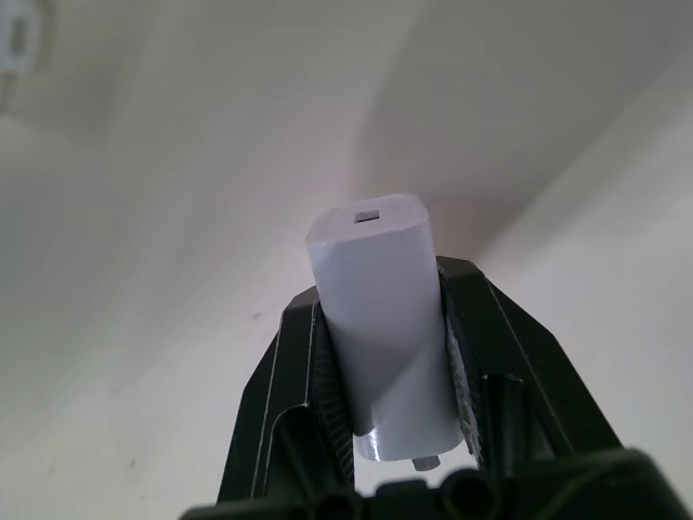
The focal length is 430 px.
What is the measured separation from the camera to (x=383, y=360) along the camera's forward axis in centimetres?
7.4

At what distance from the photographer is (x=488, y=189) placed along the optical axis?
0.349 feet

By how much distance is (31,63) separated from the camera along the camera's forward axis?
0.111 m

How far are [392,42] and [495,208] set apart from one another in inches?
1.85

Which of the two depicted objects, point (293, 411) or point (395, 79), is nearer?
point (293, 411)

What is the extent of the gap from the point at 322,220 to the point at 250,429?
1.46 inches

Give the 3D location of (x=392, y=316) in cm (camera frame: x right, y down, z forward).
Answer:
(0.9, 1.0, 7.3)

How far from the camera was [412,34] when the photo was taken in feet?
0.319

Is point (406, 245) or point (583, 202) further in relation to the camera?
point (583, 202)

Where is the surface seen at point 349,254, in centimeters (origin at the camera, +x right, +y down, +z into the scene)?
(0.1, -0.1, 7.1)

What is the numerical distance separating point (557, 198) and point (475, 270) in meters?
0.044

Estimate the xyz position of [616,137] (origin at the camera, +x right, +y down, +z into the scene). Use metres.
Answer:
(0.064, -0.028, 0.098)

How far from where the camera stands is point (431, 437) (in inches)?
3.10

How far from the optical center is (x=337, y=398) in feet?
0.240

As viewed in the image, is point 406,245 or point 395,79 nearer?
point 406,245

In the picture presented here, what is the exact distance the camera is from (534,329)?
0.065 metres

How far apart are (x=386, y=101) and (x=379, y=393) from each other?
68 millimetres

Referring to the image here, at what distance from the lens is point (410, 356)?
0.244 feet

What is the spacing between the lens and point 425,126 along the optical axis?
0.340 ft

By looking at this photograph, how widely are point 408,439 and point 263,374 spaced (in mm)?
32

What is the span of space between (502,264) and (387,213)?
5.1 centimetres
